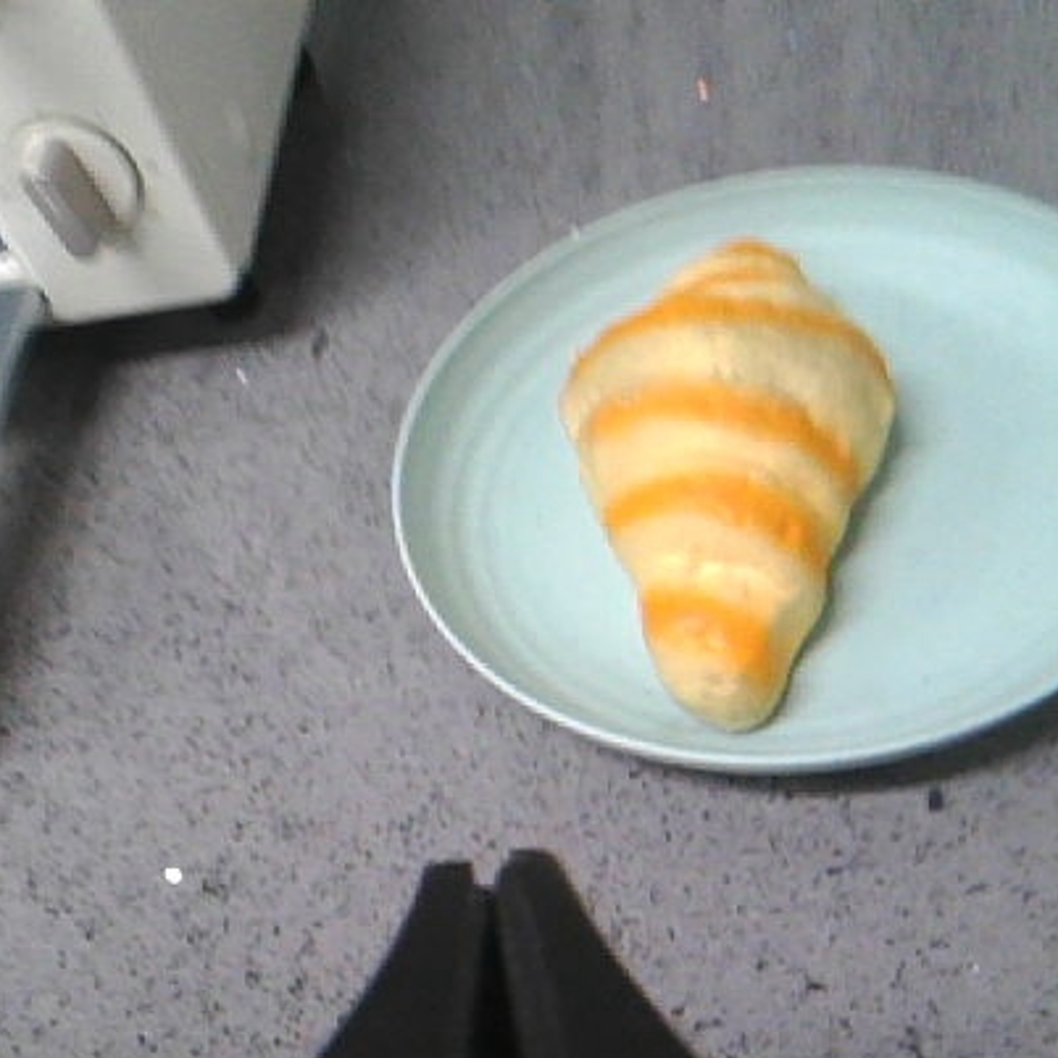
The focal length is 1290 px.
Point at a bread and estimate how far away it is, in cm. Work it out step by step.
Location: (730, 461)
Edge pixels: (609, 537), (894, 425)
Size in pixels = sqrt((894 - 609)^2 + (537 - 425)^2) = 306 px
True size ≈ 7.7 cm
Depth = focal length * true size / size in pixels = 1290 * 7.7 / 306 = 32.5 cm
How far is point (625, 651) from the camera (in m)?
0.322
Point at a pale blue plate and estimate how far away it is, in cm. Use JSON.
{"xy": [1022, 527], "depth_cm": 31.5}
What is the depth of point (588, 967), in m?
0.092
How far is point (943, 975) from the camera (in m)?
0.259
